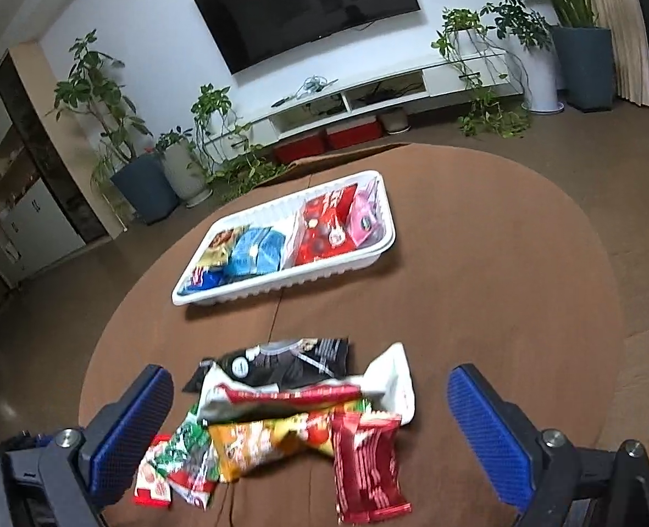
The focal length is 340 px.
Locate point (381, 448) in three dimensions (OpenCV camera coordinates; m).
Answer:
(0.038, 0.120, 0.193)

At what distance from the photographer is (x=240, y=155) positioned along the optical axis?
2377 millimetres

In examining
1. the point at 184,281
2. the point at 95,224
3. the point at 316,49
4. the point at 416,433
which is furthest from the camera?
the point at 95,224

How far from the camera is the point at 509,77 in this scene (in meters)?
1.810

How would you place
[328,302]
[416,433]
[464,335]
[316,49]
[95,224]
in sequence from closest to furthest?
[416,433] < [464,335] < [328,302] < [316,49] < [95,224]

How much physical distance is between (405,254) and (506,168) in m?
0.241

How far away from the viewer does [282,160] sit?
8.101 ft

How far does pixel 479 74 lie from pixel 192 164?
2.247 metres

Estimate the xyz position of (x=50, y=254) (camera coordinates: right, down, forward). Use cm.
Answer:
(-354.5, -13.6, 330.7)

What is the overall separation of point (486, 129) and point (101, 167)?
130.96 inches

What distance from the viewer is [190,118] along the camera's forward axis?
253.3cm

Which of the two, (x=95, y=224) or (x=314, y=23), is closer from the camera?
(x=314, y=23)

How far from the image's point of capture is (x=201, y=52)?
2202mm

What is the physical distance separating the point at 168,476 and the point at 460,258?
14.21 inches

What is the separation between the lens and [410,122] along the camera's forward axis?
2.263 metres

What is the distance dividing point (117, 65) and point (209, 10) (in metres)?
1.026

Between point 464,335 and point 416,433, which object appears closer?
point 416,433

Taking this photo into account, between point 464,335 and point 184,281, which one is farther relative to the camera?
point 184,281

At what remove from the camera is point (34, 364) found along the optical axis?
1.748m

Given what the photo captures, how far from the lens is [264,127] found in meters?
2.254

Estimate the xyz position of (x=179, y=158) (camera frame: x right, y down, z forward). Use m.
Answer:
(-1.156, -0.848, 2.430)

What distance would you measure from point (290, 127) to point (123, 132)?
1.527 metres

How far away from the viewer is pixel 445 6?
181.0 centimetres
